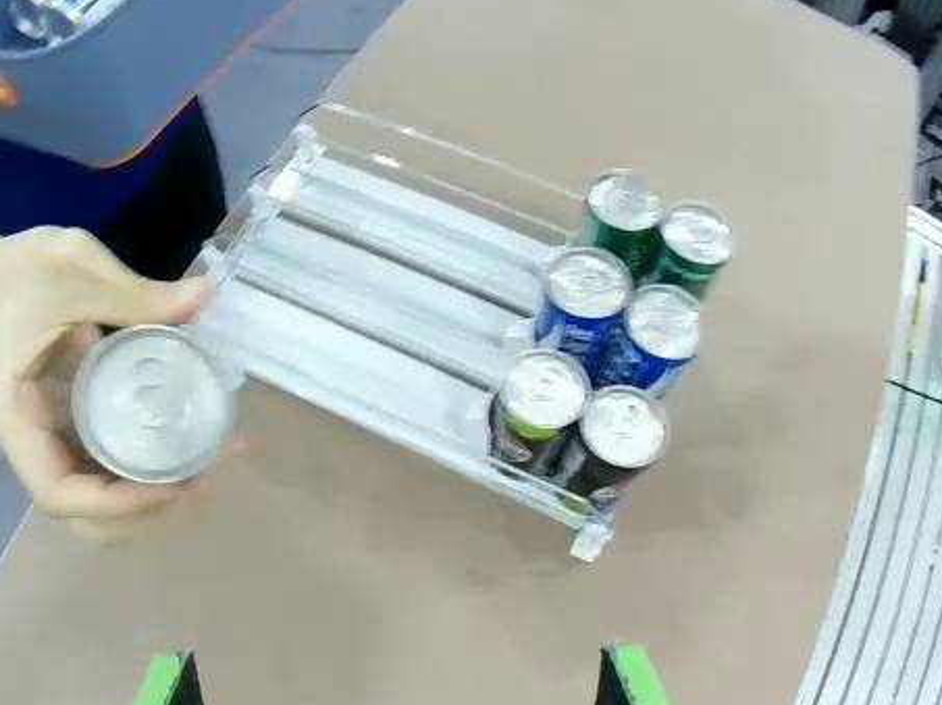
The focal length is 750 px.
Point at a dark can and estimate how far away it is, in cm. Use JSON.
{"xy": [656, 342], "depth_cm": 42.8}
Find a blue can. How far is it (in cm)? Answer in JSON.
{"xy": [587, 283], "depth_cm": 44.5}
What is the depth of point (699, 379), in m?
0.571
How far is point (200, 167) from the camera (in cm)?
82.2
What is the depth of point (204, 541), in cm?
53.6
